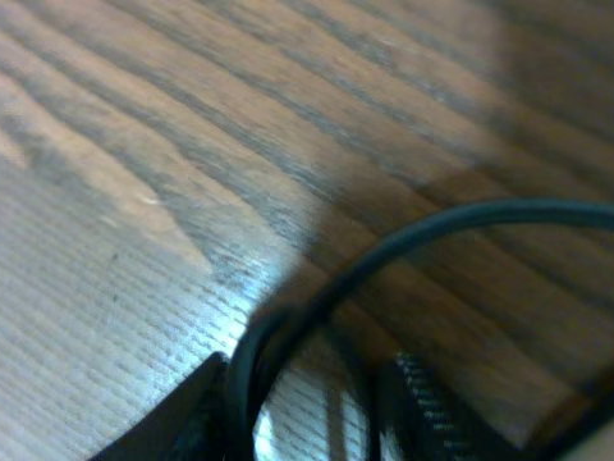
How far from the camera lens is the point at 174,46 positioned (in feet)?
0.338

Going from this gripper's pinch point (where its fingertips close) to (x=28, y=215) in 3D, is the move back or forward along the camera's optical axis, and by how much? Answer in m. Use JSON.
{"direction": "forward", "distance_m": 0.020}

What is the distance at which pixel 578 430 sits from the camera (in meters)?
0.090

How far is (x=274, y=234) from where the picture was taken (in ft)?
0.331

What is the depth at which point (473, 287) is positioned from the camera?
92 mm

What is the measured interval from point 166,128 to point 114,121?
15 millimetres

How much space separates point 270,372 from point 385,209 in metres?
0.048

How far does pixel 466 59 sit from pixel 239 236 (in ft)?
0.215

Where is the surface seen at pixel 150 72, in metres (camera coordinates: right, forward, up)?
(-0.039, 0.105, 0.040)

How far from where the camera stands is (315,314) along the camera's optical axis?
100 millimetres

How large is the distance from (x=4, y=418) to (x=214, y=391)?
81 mm

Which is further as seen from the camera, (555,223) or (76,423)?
(76,423)

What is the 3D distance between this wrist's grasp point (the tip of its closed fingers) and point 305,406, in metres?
0.012

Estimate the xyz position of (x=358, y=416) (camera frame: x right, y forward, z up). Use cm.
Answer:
(1.3, 10.0, -4.5)

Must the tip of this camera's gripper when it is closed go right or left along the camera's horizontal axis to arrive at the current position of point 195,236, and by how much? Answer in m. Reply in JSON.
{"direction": "left", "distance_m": 0.029}

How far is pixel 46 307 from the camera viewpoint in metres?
0.116

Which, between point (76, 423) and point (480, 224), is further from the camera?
point (76, 423)

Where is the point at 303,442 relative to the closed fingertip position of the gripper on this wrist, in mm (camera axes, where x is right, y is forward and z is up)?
(-1, 8, -19)

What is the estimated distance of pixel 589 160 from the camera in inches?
3.39

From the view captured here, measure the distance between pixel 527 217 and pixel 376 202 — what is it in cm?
3.3

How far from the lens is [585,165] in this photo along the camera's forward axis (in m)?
0.086

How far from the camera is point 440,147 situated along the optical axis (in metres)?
0.092

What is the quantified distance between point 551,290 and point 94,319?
0.375 ft

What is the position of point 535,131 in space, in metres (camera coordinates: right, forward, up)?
(0.049, 0.088, 0.021)
